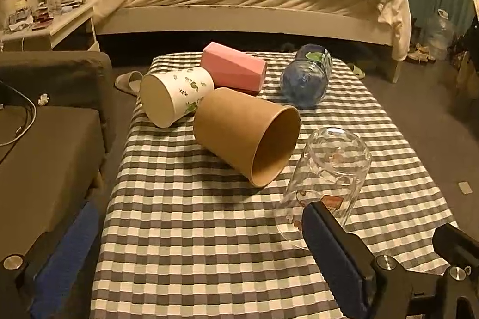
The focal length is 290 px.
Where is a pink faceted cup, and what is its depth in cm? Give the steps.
Location: (232, 72)
Opposite edges: (201, 59), (263, 81)
Apparent size = √((263 − 201)² + (81 − 59)²) = 66 px
Physical size ≈ 10.2 cm
Depth = focal length × physical size / apparent size = 290 × 10.2 / 66 = 44.8 cm
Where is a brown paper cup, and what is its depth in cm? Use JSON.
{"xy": [246, 134], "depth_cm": 25.9}
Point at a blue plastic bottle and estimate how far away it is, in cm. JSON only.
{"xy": [306, 81], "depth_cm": 39.1}
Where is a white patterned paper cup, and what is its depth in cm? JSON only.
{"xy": [174, 95], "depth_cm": 33.8}
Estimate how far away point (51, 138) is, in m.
0.687
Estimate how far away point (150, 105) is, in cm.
37.3
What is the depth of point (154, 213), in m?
0.272
